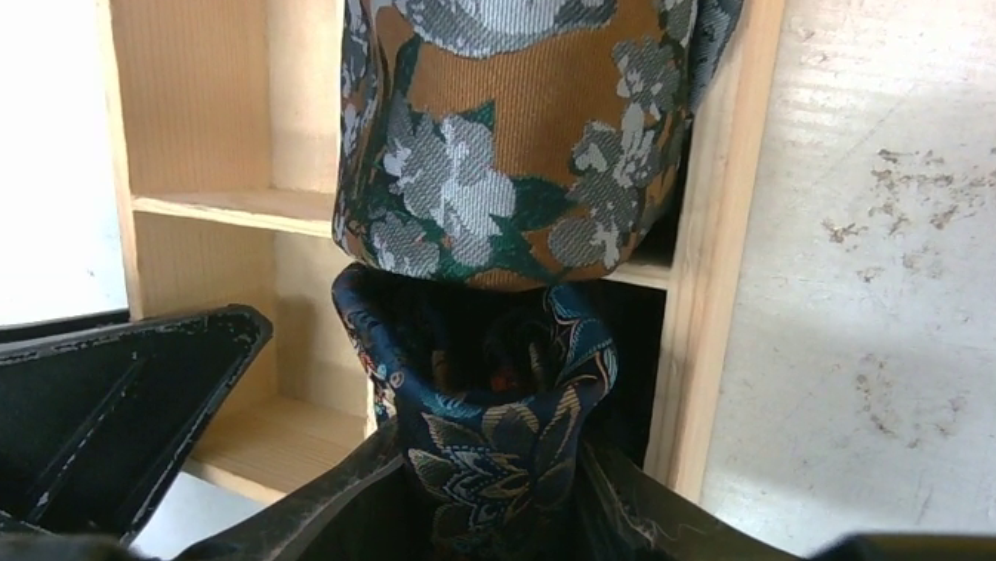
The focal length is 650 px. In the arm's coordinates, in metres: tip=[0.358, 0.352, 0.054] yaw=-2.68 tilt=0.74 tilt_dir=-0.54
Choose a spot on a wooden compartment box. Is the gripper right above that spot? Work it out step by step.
Wooden compartment box: at (218, 61)
Spot straight below the gripper: (561, 375)
Offset right in the image ~ -0.100 m
Offset up in the image ~ 0.089 m
Image right, in the arm's axes = (cos(yaw), sin(yaw)) = (cos(-2.68), sin(-2.68)) = (-0.895, -0.445)
Image up, in the arm's axes = (-sin(yaw), cos(yaw)) = (0.445, -0.895)
Move = offset right * image right + offset up * image up = -0.100 * (-0.895, -0.445) + 0.089 * (0.445, -0.895) = (0.129, -0.035) m
New position = tip + move = (0.358, 0.352) + (0.129, -0.035) = (0.487, 0.317) m
Distance to move = sqrt(0.129**2 + (-0.035)**2) = 0.134 m
Lined up (within 0.02 m)? 0.134 >= 0.02, so no
